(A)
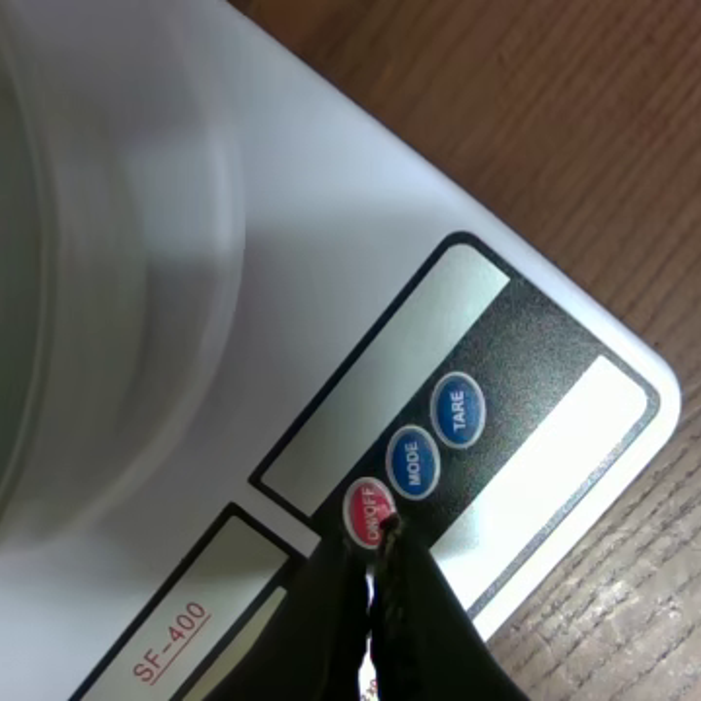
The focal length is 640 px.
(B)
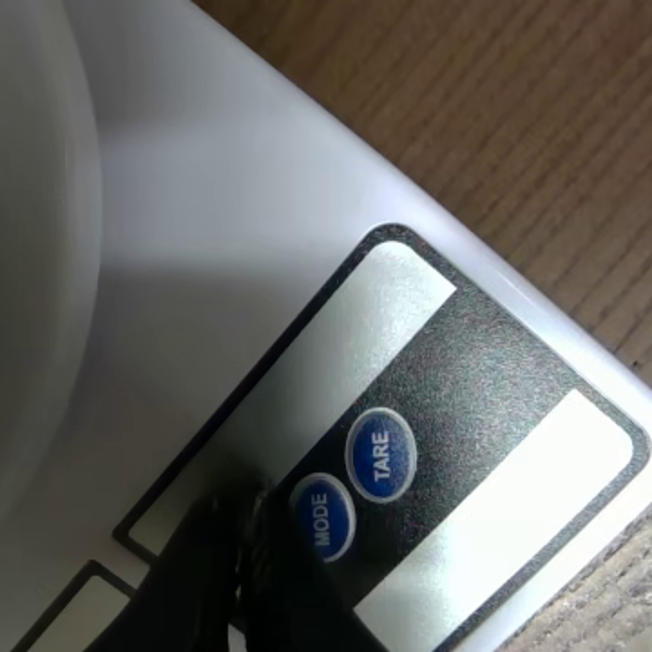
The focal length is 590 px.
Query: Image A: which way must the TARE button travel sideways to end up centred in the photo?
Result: left
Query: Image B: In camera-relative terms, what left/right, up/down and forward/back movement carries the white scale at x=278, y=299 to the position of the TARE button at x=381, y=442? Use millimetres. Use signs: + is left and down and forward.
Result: [-16, 22, 2]
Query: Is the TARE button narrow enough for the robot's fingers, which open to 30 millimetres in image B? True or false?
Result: true
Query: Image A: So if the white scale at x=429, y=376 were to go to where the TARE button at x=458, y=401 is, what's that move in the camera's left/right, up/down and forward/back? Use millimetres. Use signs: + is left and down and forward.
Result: [-6, 5, 0]
